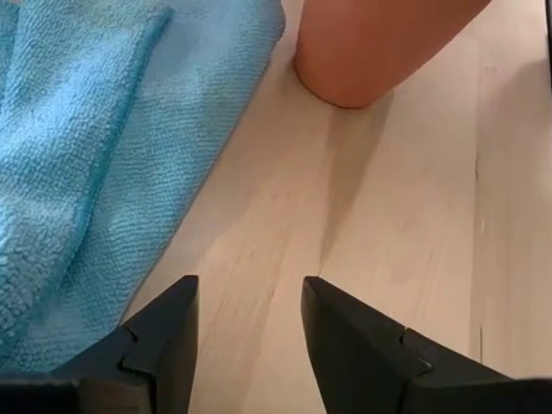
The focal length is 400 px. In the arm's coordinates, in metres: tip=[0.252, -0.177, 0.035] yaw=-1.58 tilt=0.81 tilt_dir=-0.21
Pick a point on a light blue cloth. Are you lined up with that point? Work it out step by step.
Light blue cloth: pixel (21, 149)
Where the gripper would land if it went straight down: (221, 330)
Gap right in the image ≈ -0.075 m
Gap up in the image ≈ 0.052 m
Image right, in the arm's axes = (cos(yaw), sin(yaw)) = (cos(-1.58), sin(-1.58)) = (-0.009, -1.000)
Image up, in the arm's axes = (-sin(yaw), cos(yaw)) = (1.000, -0.009)
Move = gap right * image right + gap up * image up = -0.075 * (-0.009, -1.000) + 0.052 * (1.000, -0.009) = (0.053, 0.075) m
New position = tip + move = (0.252, -0.177) + (0.053, 0.075) = (0.305, -0.102) m
Distance to move = sqrt(0.053^2 + 0.075^2) = 0.092 m
Lined up (within 0.02 m)? 0.092 >= 0.02, so no
